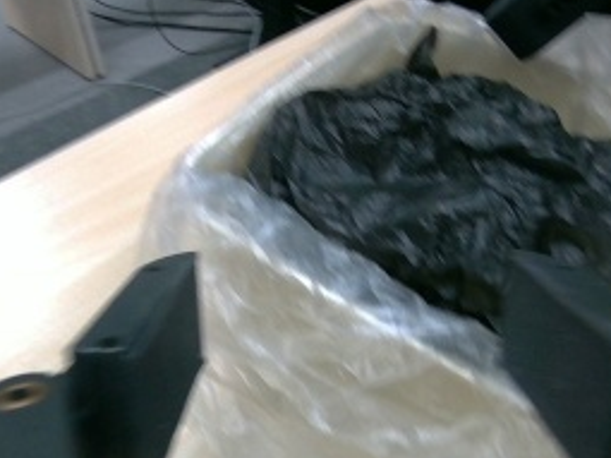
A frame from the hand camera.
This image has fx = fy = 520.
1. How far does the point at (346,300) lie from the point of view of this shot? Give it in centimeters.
13.6
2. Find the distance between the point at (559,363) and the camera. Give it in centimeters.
7.9
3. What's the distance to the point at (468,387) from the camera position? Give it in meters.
0.118
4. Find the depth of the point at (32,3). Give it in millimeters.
1660
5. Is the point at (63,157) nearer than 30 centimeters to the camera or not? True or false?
False
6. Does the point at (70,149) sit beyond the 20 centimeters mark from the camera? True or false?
True
